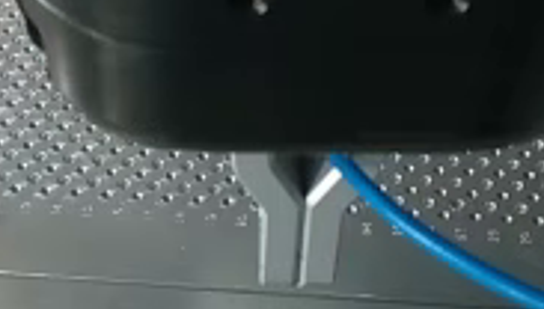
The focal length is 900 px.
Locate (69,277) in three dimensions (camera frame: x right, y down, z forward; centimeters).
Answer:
(-12.1, 7.4, 53.4)

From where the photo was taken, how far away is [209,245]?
1.834ft

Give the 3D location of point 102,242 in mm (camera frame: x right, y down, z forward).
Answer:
(-105, 54, 556)

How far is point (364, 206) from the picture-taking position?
0.59 meters

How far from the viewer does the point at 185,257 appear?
551 mm

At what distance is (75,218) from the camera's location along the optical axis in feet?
1.86

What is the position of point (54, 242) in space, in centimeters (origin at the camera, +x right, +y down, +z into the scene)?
(-13.5, 5.4, 55.4)

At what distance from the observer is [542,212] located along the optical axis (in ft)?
1.95

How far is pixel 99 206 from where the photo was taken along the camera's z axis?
577mm

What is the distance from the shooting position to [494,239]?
57.5 centimetres

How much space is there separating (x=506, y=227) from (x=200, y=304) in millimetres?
204

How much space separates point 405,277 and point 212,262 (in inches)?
4.65

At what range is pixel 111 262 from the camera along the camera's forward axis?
54.5cm

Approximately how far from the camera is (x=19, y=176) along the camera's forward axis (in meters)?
0.59
